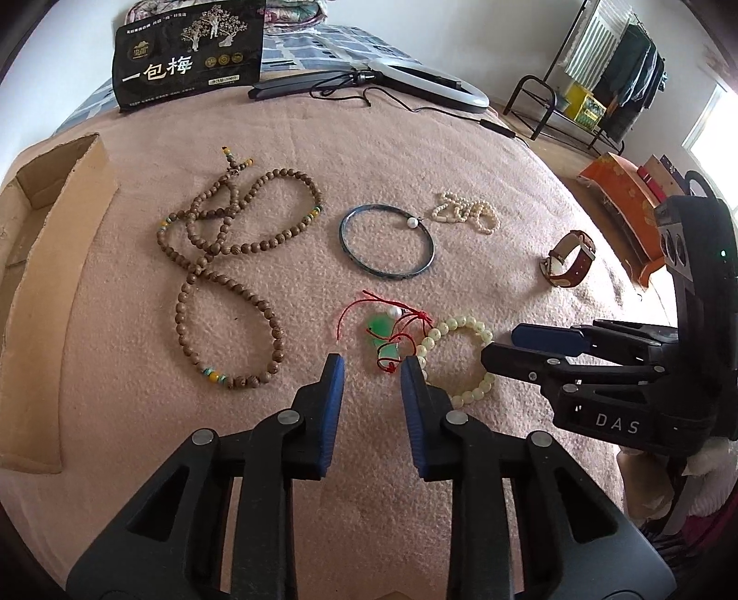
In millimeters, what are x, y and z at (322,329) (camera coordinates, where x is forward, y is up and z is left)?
(159, -22, 27)

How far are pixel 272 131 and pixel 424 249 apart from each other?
204 mm

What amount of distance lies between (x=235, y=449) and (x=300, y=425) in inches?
0.81

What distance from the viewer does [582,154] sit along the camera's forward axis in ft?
5.613

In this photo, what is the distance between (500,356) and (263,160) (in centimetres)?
24.3

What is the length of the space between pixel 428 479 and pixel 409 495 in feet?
0.250

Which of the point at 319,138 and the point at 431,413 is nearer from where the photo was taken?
the point at 431,413

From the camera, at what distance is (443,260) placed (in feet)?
0.674

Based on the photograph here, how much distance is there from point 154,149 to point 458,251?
323 millimetres

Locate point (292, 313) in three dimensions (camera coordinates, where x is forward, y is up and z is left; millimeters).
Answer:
(159, -13, 44)

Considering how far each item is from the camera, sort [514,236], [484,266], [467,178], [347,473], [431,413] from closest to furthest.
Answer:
[431,413] < [347,473] < [484,266] < [514,236] < [467,178]

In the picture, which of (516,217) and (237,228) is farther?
(516,217)

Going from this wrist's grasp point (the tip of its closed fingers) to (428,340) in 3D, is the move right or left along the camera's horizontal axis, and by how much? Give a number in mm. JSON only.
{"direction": "right", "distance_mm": 35}

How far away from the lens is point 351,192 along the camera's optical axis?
0.223 metres

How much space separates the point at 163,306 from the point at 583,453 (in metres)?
0.317

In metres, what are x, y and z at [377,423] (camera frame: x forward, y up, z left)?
(0.138, -0.070, -0.004)

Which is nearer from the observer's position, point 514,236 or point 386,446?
point 386,446

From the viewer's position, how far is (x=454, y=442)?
71 mm

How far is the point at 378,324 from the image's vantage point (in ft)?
0.549

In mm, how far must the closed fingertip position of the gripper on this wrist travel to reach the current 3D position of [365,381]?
24

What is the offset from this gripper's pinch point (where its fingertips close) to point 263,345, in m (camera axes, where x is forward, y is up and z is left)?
(0.015, 0.005, 0.058)

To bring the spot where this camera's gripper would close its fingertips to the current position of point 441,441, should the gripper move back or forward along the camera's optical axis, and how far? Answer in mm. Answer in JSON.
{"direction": "back", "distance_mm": 59}

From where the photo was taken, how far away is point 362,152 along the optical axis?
10.25 inches

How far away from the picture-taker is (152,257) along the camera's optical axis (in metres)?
0.154

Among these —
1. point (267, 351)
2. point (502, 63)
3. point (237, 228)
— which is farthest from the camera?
point (502, 63)

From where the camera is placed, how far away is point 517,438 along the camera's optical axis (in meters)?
0.070

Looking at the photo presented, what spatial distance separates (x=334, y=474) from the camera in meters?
0.120
